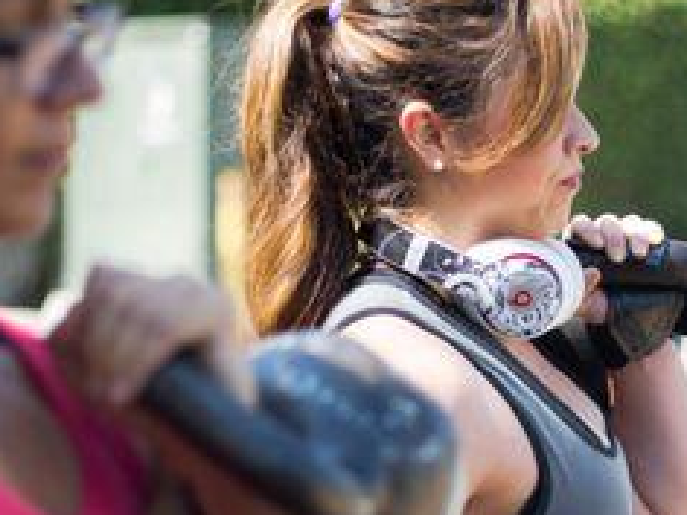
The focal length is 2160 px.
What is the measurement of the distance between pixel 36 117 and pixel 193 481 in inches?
10.9

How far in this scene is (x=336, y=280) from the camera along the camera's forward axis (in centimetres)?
265

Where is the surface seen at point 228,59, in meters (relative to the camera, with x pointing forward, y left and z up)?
(3.31, 0.17, 0.30)

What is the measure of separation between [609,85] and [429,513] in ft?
59.5

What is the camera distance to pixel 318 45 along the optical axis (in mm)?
2691

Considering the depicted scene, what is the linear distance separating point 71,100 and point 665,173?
736 inches

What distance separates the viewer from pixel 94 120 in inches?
604

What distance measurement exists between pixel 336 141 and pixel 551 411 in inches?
17.7

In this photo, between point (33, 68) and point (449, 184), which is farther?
point (449, 184)

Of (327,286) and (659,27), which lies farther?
(659,27)

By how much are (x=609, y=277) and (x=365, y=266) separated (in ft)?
1.11

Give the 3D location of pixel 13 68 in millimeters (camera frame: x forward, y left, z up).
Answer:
(1431, 214, 122)

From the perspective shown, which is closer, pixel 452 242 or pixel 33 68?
pixel 33 68

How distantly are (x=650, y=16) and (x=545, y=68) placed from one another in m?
17.3

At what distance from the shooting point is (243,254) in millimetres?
2813

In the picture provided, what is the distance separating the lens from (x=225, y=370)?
1457 millimetres

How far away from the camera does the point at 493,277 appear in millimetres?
2511

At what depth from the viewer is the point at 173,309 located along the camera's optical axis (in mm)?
1469

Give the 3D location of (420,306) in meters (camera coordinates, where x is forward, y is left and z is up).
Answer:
(2.51, -0.09, -0.06)

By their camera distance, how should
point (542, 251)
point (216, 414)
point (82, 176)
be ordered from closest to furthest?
point (216, 414) < point (542, 251) < point (82, 176)

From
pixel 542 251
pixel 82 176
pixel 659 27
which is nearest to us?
pixel 542 251

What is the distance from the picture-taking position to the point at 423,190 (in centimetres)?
264

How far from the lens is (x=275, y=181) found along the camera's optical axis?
270cm
